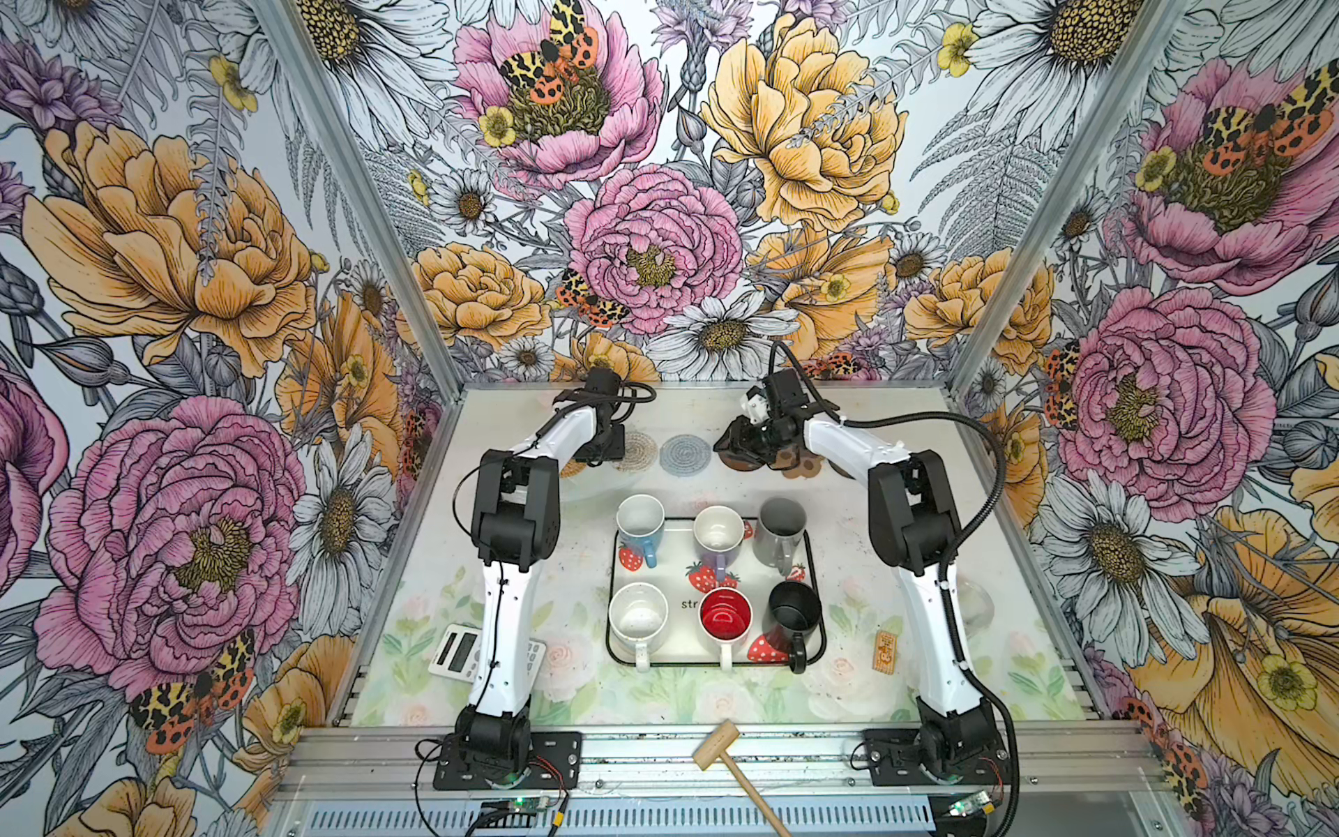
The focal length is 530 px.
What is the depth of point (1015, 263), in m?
1.03
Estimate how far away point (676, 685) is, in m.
0.82
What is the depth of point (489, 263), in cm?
104.9
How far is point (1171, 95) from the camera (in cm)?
74.1
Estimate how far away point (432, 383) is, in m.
1.20
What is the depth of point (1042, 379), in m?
1.01
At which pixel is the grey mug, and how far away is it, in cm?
(782, 518), 90.8 cm
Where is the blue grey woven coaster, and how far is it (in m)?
(681, 455), 1.109 m
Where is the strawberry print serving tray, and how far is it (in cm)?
(690, 590), 92.5 cm
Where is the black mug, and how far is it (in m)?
(796, 607), 0.880 m
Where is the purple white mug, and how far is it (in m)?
(720, 529), 0.931 m
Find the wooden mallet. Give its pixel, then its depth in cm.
(727, 734), 75.9 cm
